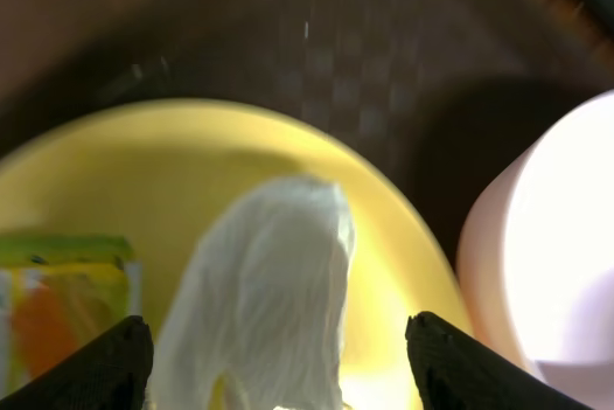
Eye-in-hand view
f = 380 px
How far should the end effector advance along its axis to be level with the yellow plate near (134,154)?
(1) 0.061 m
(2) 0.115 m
(1) 0.061 m
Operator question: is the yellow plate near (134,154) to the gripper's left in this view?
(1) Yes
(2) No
(1) Yes
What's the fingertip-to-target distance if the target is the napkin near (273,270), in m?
0.024 m
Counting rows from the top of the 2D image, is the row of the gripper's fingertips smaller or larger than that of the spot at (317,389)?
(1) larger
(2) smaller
(2) smaller
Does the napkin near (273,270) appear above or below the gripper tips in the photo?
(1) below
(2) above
(2) above
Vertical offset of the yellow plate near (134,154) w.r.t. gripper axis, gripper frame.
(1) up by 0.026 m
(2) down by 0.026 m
(1) up by 0.026 m
